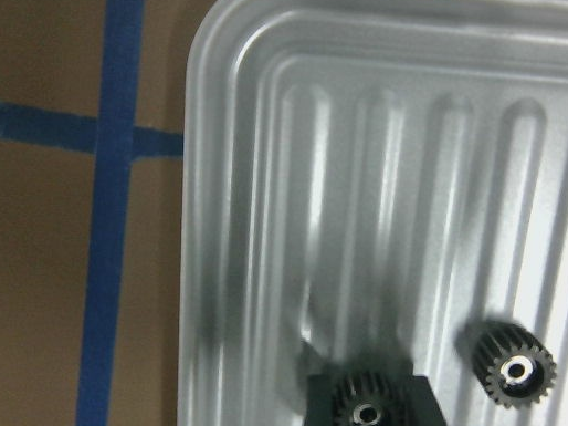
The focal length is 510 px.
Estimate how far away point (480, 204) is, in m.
0.148
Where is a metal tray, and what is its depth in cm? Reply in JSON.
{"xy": [423, 156], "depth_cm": 14.4}
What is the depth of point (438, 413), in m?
0.132
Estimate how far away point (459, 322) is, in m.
0.155
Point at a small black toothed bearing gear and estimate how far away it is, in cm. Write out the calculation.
Pixel: (515, 369)
Edge pixels: (487, 391), (538, 340)
Span in the image = sqrt((538 - 487)^2 + (391 - 340)^2) = 72 px
Physical span: about 2.1 cm
Depth = focal length * physical span / span in the image = 510 * 2.1 / 72 = 14.9 cm
